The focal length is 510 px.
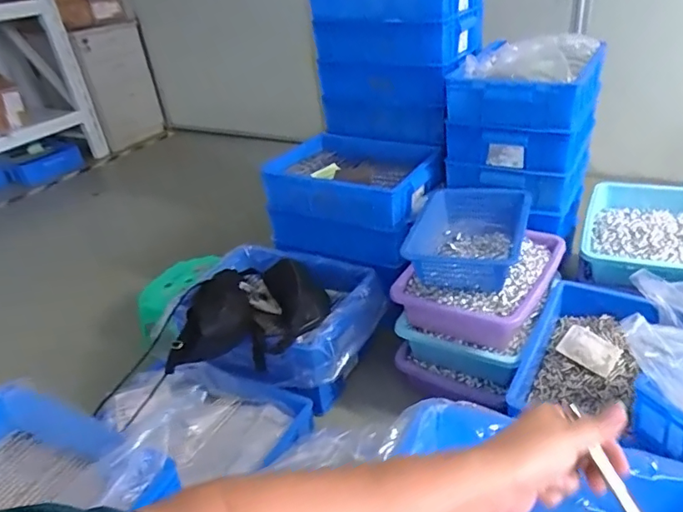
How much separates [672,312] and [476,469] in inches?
28.26

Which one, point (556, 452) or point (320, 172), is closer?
point (556, 452)

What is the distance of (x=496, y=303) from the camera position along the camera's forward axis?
39.36 inches

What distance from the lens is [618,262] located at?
1.136m

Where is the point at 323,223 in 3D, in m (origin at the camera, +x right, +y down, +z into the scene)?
(-0.045, -0.084, 1.326)

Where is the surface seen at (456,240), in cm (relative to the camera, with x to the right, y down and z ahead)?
(27.2, -3.8, 119.4)

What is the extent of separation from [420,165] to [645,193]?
647mm

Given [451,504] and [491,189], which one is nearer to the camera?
[451,504]

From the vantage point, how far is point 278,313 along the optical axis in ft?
4.044

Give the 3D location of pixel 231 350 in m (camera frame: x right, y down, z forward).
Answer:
(-0.236, 0.204, 1.121)

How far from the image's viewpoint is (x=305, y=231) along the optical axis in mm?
1361

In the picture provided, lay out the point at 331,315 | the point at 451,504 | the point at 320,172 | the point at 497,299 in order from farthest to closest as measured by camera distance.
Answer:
the point at 320,172 → the point at 331,315 → the point at 497,299 → the point at 451,504

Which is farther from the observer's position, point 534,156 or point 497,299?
point 534,156

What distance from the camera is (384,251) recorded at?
1.281 m

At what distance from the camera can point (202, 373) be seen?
118.8cm

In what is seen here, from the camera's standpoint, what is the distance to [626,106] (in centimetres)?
204.8

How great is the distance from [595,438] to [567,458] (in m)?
0.032

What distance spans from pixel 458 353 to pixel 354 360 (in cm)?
27.3

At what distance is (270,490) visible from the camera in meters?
0.375

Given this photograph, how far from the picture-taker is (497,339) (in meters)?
1.010

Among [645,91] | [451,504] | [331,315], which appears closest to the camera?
[451,504]

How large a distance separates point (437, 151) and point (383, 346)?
0.550m

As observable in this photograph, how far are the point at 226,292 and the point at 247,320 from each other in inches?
3.37
